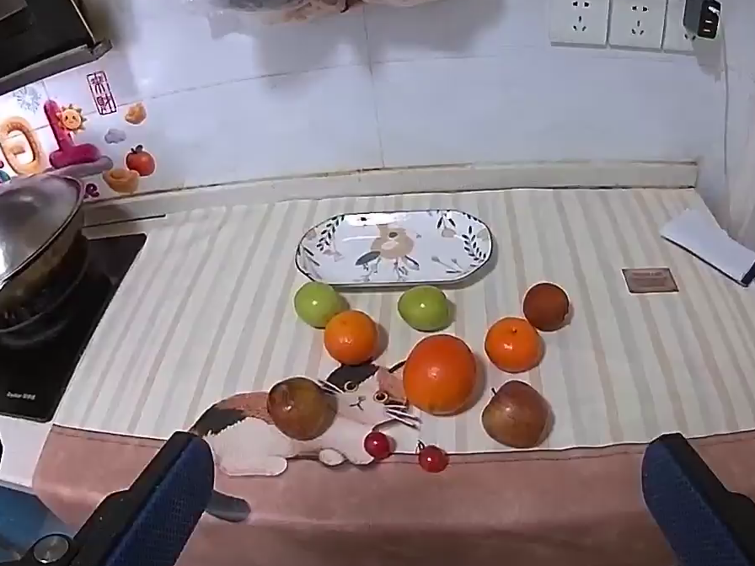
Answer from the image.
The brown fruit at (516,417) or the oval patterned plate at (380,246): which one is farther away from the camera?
The oval patterned plate
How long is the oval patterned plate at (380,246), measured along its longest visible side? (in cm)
~28.4 centimetres
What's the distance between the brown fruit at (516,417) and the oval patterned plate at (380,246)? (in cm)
~36.3 centimetres
